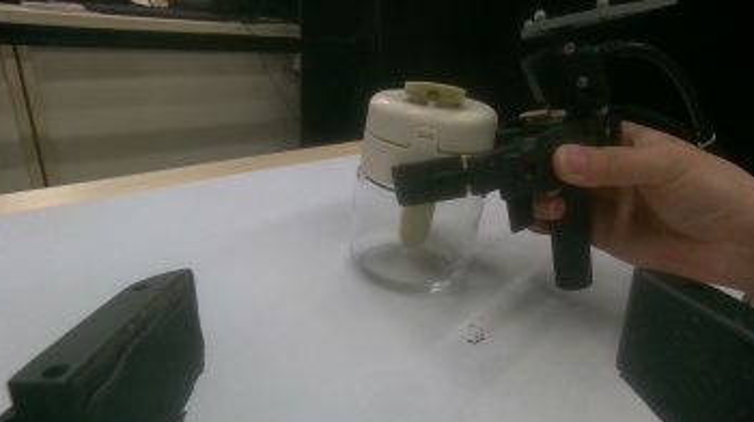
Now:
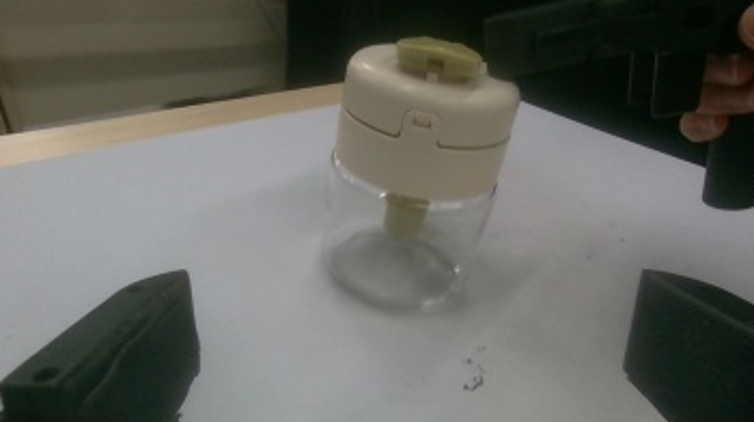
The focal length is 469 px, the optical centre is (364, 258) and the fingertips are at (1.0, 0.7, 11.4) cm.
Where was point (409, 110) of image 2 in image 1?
[416, 127]
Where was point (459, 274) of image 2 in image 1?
[462, 264]
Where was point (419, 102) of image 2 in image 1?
[422, 120]
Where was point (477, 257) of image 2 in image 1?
[476, 259]
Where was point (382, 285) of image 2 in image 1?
[400, 273]
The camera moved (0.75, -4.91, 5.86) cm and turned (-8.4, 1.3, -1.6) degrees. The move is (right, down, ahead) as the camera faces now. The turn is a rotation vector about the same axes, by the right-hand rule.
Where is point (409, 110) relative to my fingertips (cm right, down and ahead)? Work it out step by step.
Match in image 1: (416, 127)
Lens distortion: small
With the camera's turn undone = (416, 127) rotated by (8.4, -1.3, 1.6) degrees = (413, 51)
Parallax in y = 51 - 110 = -59 px
Pixels from centre = 51 - 258 = -207 px
Depth = (focal length · move down - pixels from centre · move ahead) / parallax = (469 · (-4.91) - (-207) · 5.86) / (-59) = (-2302.79 - (-1213.02)) / (-59) = -1089.77 / (-59) = 18.5 cm
Right of the camera = (x - centre x) · depth / focal length = (409 - 364) · 18.5 / 469 = 1.8 cm
Down from the camera = (y - centre y) · depth / focal length = (110 - 258) · 18.5 / 469 = -5.8 cm
Offset = (right, down, depth) - fingertips = (1.8, -5.8, 18.5) - (1.0, 0.7, 11.4) = (0.8, -6.5, 7.1) cm
Between the fingers? no
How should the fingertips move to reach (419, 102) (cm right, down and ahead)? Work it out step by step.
Match in image 1: (422, 120)
Lens distortion: small
With the camera's turn undone = (422, 120) rotated by (8.4, -1.3, 1.6) degrees = (419, 44)
Parallax in y = 44 - 102 = -58 px
Pixels from centre = 44 - 258 = -214 px
Depth = (focal length · move down - pixels from centre · move ahead) / parallax = (469 · (-4.91) - (-214) · 5.86) / (-58) = (-2302.79 - (-1254.04)) / (-58) = -1048.75 / (-58) = 18.1 cm
Right of the camera = (x - centre x) · depth / focal length = (419 - 364) · 18.1 / 469 = 2.1 cm
Down from the camera = (y - centre y) · depth / focal length = (102 - 258) · 18.1 / 469 = -6.0 cm
Offset = (right, down, depth) - fingertips = (2.1, -6.0, 18.1) - (1.0, 0.7, 11.4) = (1.1, -6.7, 6.7) cm
Between the fingers? no
